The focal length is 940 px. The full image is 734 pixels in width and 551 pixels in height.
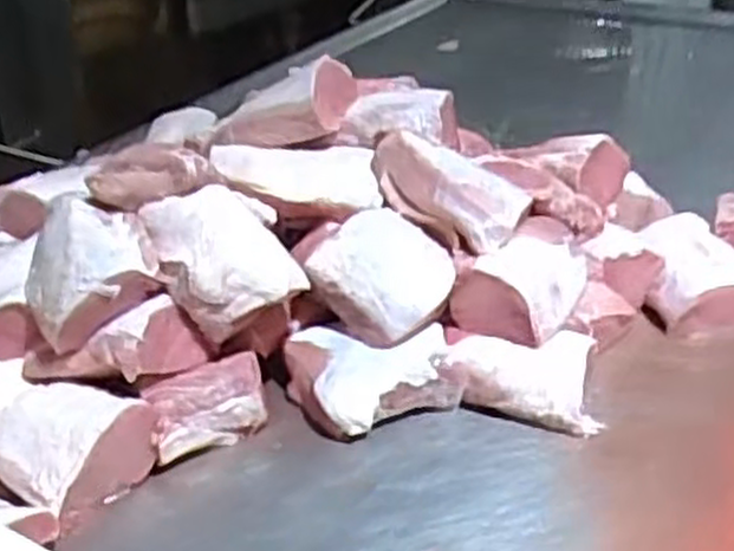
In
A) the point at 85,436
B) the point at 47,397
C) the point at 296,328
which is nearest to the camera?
the point at 85,436

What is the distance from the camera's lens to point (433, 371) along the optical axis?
91.3cm

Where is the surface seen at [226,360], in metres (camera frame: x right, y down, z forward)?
(-0.137, 0.082, 0.912)

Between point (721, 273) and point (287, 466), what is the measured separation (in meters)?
0.544

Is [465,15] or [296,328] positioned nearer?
[296,328]

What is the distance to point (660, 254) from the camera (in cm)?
106.8

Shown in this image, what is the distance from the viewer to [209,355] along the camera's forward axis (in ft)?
3.026

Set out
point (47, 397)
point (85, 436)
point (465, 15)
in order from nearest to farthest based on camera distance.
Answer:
point (85, 436)
point (47, 397)
point (465, 15)

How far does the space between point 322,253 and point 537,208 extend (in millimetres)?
249

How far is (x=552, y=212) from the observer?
3.439ft

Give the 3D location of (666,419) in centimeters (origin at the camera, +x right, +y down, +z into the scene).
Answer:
(28.9, 13.9, 91.6)

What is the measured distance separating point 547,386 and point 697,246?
0.318 metres

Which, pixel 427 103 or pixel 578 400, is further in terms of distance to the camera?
pixel 427 103

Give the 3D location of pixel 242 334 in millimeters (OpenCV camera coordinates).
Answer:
(-125, 59, 942)

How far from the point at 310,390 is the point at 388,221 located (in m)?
0.207

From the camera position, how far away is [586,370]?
963mm

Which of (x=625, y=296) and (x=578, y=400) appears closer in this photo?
(x=578, y=400)

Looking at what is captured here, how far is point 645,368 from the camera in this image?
3.282ft

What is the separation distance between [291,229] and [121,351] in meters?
0.279

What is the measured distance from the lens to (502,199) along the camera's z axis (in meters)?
1.008

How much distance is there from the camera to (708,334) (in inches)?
40.75

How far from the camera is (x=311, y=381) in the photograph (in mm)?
923

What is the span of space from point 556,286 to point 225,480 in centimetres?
38.5
